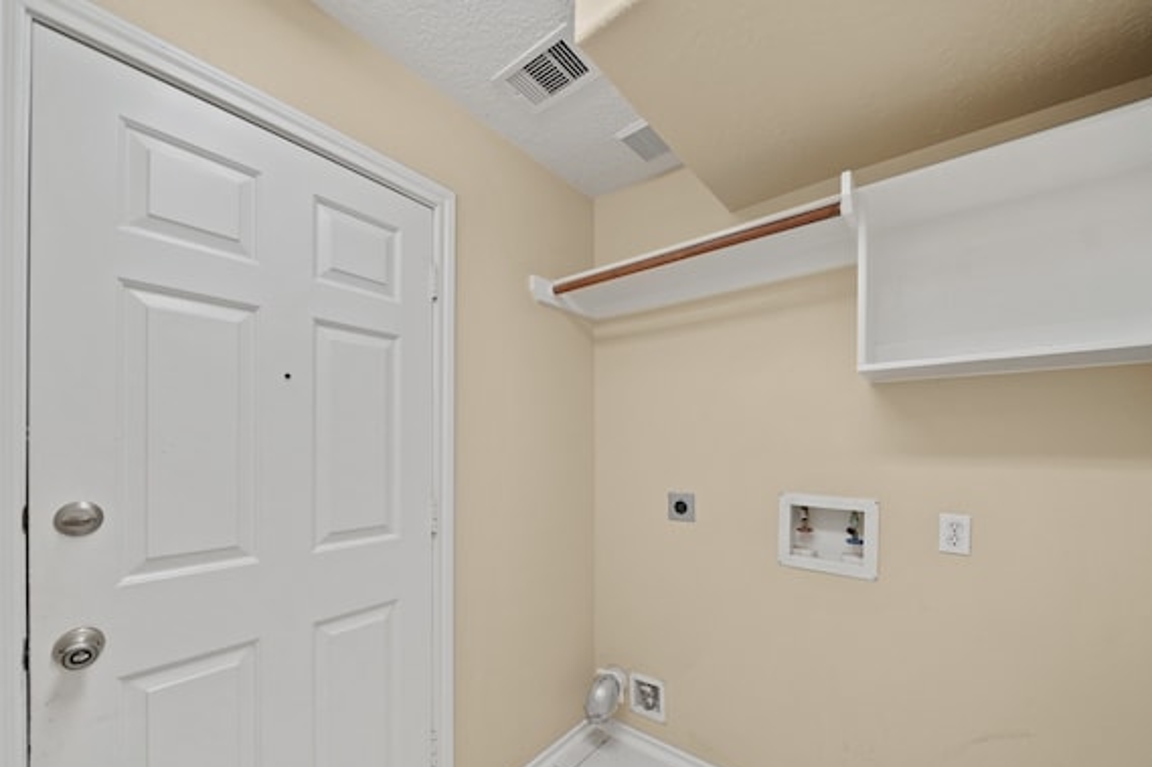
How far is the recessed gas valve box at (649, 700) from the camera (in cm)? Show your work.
Edges: (631, 674), (663, 721)
Actual size ≈ 24.4 cm
Apparent size = √((663 − 631)² + (721 − 674)²) = 57 px
Focal length ≈ 450 px
Distance = focal length × actual size / apparent size = 450 × 24.4 / 57 = 192.6 cm
